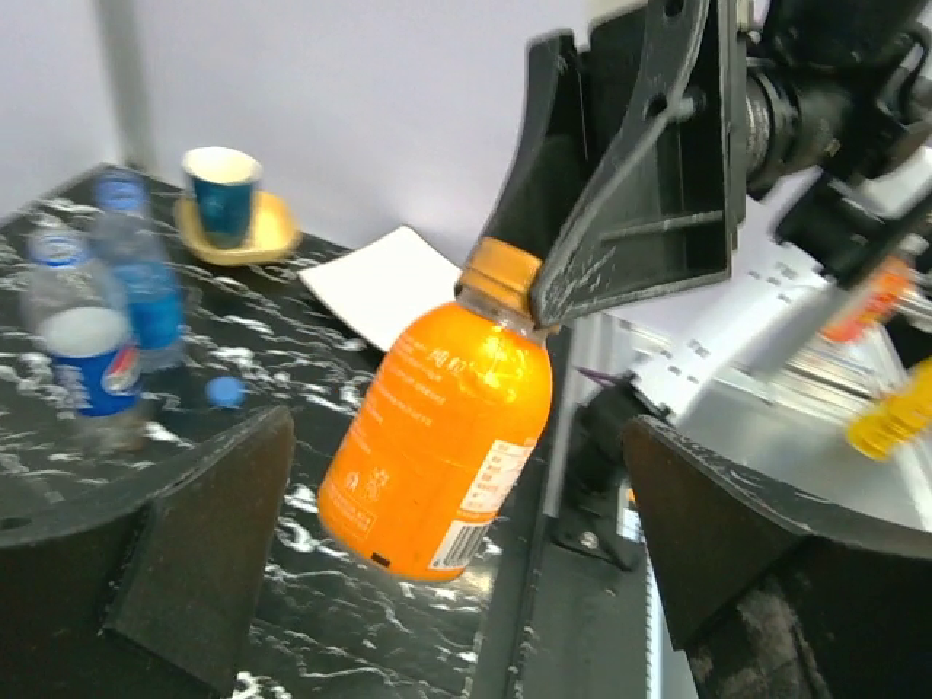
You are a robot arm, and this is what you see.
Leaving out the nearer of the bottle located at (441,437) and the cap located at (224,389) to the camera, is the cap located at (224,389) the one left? yes
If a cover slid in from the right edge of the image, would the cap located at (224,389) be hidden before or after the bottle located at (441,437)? after
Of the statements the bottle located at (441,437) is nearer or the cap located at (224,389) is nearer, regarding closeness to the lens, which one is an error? the cap is nearer
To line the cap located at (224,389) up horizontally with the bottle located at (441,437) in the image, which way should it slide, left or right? right
